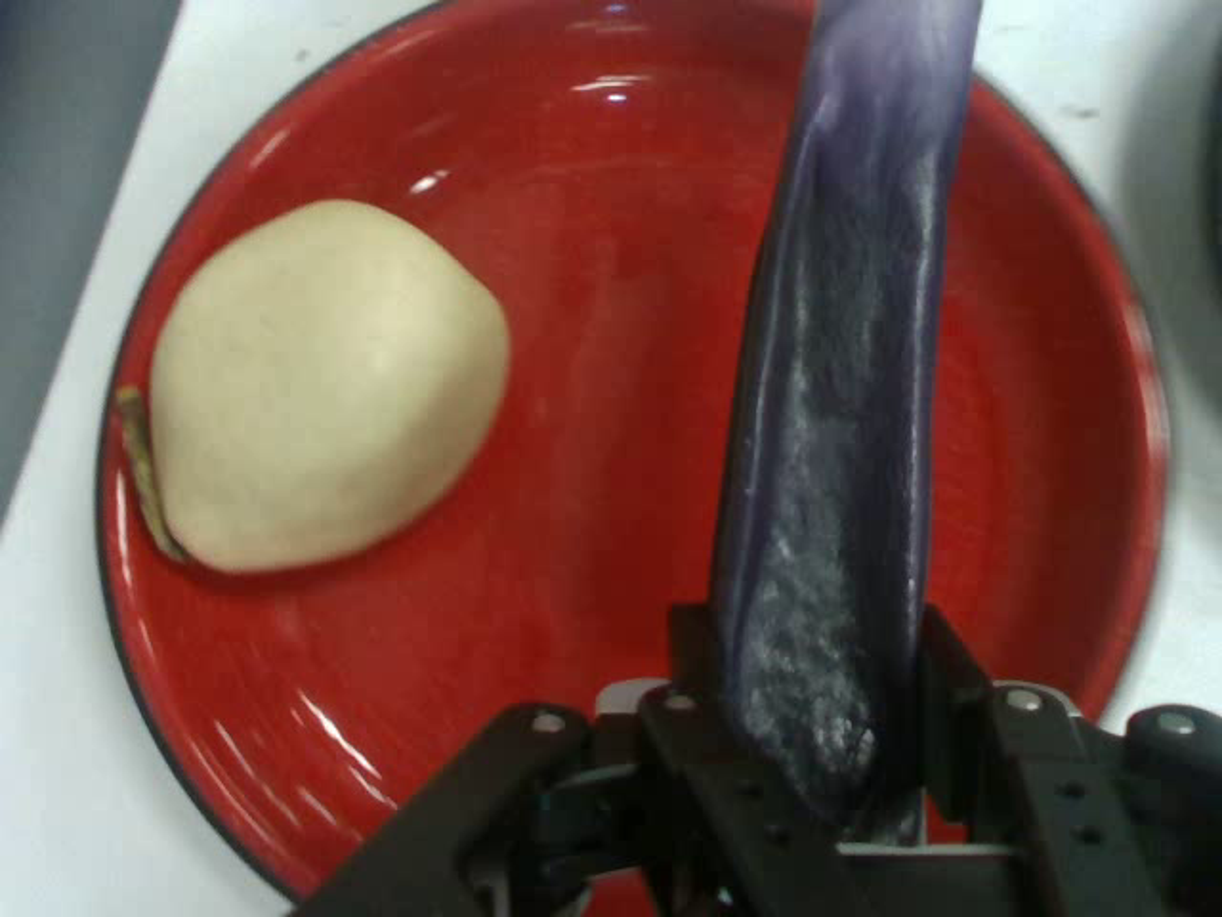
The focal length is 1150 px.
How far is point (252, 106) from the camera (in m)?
0.32
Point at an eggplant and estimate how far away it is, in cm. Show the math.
Position in the image: (841, 478)
Edge pixels: (734, 404), (930, 420)
Size in the image = √((930 − 734)² + (420 − 404)²) = 197 px
Physical size ≈ 3.0 cm
Depth = focal length × physical size ÷ size in the image = 1150 × 3.0 ÷ 197 = 17.5 cm
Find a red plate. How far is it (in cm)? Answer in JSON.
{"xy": [611, 631], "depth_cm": 29.0}
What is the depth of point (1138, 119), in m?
0.30
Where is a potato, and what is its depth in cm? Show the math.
Position in the image: (316, 392)
Edge pixels: (185, 285), (424, 511)
Size in the image = √((424 − 185)² + (511 − 285)²) = 329 px
Physical size ≈ 7.3 cm
Depth = focal length × physical size ÷ size in the image = 1150 × 7.3 ÷ 329 = 25.5 cm
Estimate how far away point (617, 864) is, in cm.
13.5
